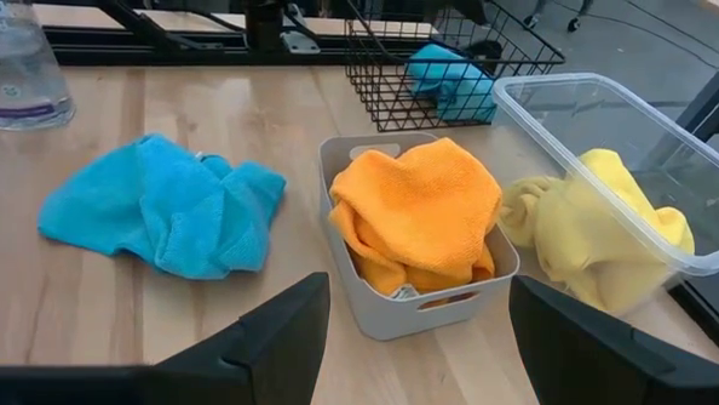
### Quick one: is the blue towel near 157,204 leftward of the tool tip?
Yes.

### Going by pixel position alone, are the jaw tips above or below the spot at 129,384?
In the photo, the jaw tips are above the spot at 129,384.

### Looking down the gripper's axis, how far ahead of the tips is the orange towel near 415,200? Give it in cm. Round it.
Approximately 22 centimetres.

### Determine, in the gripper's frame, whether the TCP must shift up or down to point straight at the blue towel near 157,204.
The gripper should go down.

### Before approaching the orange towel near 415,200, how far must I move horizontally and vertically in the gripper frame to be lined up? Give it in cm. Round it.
Right 1 centimetre, down 4 centimetres.

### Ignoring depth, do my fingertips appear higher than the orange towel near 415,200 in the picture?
No.

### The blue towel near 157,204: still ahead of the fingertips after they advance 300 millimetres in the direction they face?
No.

